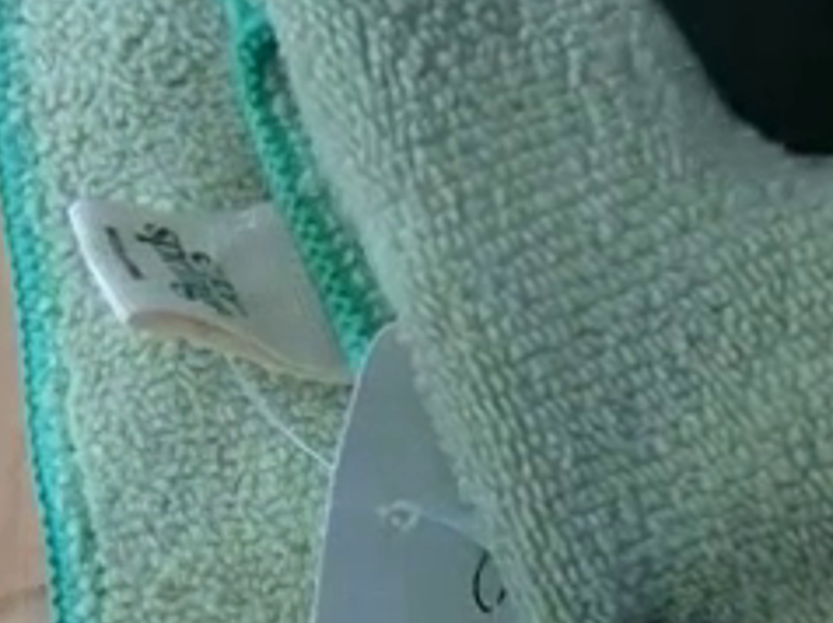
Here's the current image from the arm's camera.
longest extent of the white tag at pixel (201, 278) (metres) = 0.025
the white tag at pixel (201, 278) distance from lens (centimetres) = 11.8
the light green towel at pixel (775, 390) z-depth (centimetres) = 10.5
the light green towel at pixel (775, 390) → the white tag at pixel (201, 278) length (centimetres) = 6.1
